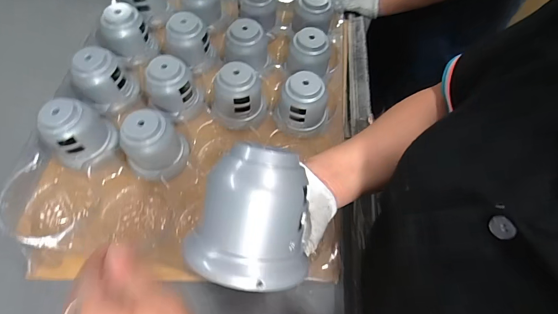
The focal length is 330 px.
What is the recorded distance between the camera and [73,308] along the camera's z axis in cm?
21.1

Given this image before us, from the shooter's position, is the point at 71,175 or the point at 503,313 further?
the point at 71,175

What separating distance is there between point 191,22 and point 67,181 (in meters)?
0.321

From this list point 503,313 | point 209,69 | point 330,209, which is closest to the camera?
point 503,313

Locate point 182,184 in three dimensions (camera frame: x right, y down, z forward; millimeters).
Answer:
(-142, 40, 488)

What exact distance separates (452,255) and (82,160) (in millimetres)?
493

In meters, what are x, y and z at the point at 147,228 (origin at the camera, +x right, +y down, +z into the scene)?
(-0.178, 0.097, 0.450)

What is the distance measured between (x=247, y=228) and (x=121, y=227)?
1.026 ft

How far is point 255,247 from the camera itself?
0.681 ft

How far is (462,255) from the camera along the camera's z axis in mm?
187

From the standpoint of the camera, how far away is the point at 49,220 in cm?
44.9

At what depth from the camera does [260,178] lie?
0.212m

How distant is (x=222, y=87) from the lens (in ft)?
1.658

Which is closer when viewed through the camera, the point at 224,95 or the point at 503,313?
the point at 503,313

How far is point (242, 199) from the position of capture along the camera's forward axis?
0.212 m

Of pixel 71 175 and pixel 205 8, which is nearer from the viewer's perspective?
pixel 71 175

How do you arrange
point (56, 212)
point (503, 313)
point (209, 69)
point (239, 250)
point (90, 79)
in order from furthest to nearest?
point (209, 69) → point (90, 79) → point (56, 212) → point (239, 250) → point (503, 313)

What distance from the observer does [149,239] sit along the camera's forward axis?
0.443 meters

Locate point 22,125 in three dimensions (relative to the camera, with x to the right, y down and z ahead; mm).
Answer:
(-478, -59, 621)

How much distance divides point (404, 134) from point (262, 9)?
1.327 feet

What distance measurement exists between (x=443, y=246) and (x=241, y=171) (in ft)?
0.426

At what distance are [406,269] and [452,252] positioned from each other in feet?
0.105

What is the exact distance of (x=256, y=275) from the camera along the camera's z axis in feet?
0.666
